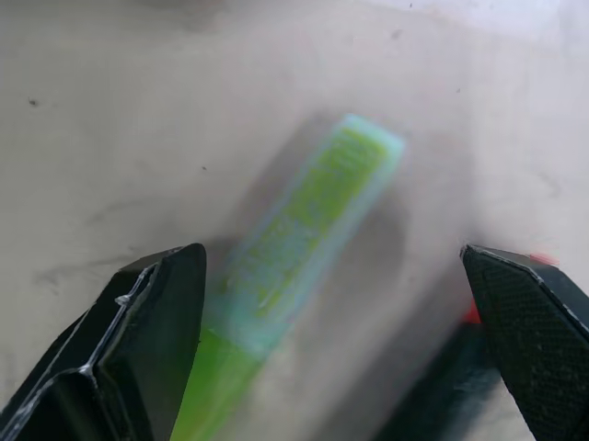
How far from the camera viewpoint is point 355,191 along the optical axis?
109mm

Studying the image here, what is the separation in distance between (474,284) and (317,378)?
4.7cm

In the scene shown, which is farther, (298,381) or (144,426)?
(298,381)

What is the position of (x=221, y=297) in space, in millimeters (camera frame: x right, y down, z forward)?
(-18, 20, 94)

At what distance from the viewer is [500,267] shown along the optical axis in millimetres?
80

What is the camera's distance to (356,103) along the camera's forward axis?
12.2cm

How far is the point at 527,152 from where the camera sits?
0.129 metres

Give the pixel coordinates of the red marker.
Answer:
(451, 376)

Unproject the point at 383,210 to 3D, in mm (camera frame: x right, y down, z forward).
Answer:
(28, -3, 110)

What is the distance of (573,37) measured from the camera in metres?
0.147

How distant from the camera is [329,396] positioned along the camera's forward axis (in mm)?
94

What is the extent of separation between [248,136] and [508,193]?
0.089 m

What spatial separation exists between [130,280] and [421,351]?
79mm

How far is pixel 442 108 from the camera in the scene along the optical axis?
128 millimetres

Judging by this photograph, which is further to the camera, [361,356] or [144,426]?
[361,356]

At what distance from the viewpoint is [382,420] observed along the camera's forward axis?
0.094 m

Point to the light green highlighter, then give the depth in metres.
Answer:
(308, 226), 0.103 metres

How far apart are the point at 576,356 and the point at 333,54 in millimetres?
111

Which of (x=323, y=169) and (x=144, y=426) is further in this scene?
(x=323, y=169)
